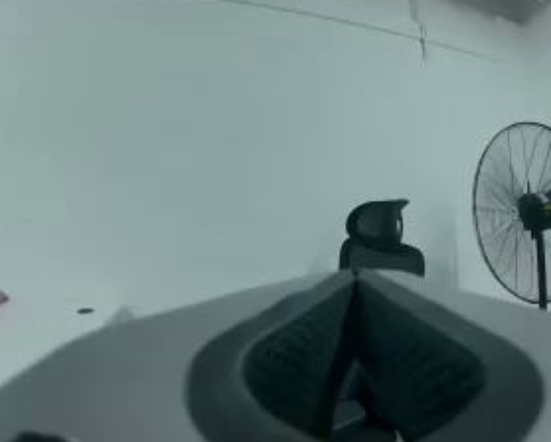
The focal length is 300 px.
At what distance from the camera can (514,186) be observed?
3.480ft

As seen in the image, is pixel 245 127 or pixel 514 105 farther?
pixel 514 105

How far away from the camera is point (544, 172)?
0.883m

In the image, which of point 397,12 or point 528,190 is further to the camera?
point 397,12

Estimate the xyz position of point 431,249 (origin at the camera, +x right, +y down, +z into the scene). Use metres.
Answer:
(0.824, 0.190, 1.500)

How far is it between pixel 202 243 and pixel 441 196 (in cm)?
125.0

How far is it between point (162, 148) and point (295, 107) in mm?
608

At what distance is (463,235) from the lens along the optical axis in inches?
60.91

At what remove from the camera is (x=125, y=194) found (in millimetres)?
1199

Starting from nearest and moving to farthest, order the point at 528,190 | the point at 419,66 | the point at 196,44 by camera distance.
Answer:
the point at 528,190 < the point at 196,44 < the point at 419,66

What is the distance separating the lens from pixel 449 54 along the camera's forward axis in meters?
1.489

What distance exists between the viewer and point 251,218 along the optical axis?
1304 mm

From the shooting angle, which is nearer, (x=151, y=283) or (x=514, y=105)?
(x=151, y=283)

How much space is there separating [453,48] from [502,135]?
89.6cm

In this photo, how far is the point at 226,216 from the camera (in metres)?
1.283

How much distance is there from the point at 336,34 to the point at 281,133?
643mm

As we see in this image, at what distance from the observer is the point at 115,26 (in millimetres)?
1127

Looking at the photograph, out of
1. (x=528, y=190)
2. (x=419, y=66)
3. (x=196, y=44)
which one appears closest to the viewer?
(x=528, y=190)

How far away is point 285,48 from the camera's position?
128.4 cm

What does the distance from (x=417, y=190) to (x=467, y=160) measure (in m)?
0.446

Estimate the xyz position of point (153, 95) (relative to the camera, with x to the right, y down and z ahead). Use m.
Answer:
(-0.540, -0.498, 1.191)

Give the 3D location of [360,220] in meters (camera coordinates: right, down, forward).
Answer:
(0.322, 0.004, 1.131)

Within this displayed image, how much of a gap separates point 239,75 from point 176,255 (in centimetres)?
81.2
